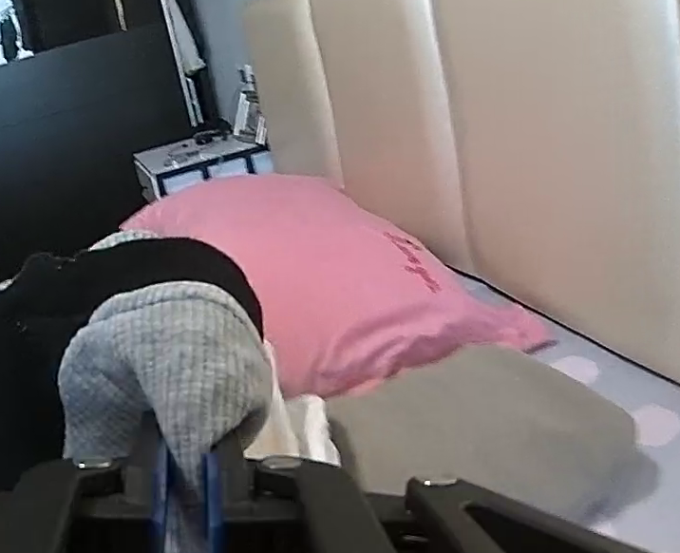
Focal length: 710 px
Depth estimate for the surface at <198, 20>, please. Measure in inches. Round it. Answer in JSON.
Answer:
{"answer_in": 97}
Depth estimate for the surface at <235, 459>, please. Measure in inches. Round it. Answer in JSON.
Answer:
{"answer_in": 4}
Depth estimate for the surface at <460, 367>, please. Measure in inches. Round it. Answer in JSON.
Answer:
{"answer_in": 31}
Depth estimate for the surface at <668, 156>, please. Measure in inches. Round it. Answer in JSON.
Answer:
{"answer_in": 27}
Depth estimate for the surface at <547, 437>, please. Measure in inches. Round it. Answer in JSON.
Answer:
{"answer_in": 25}
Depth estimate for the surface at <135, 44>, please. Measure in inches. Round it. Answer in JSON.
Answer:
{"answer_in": 94}
